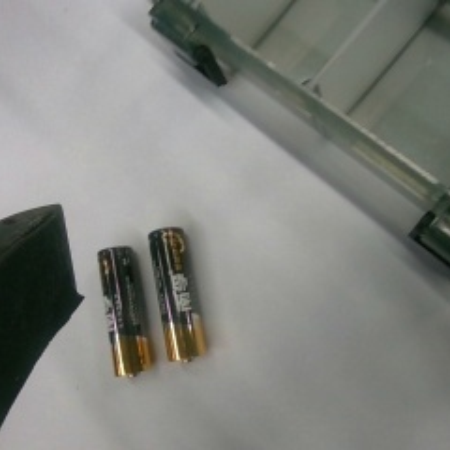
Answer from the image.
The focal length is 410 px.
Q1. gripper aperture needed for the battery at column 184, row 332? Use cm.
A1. Approx. 1.4 cm

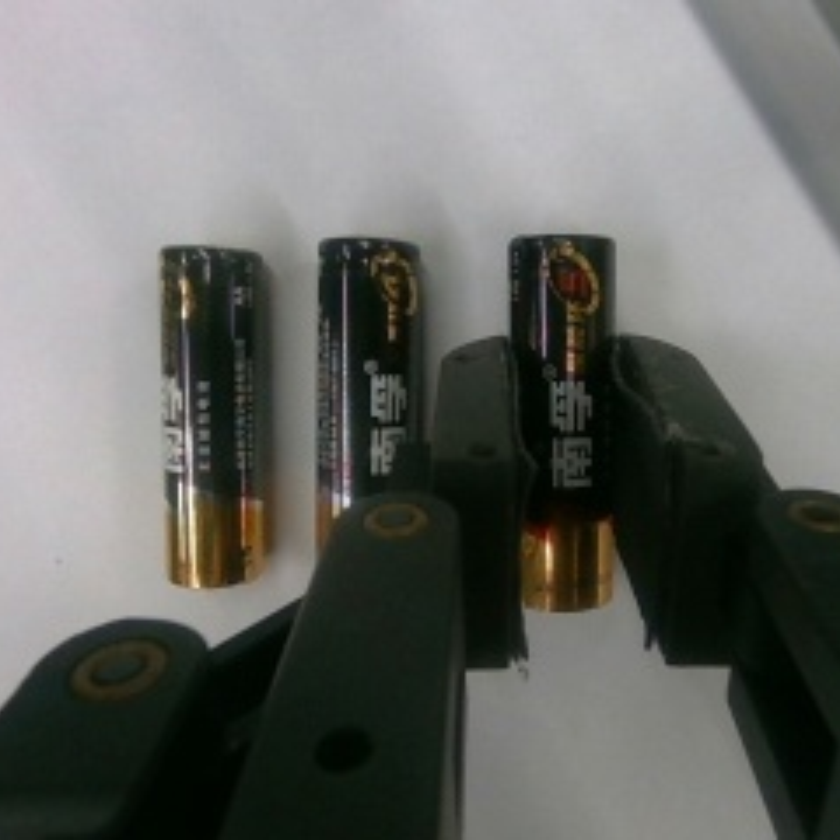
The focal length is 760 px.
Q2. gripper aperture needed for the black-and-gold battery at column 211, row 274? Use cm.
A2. Approx. 1.3 cm

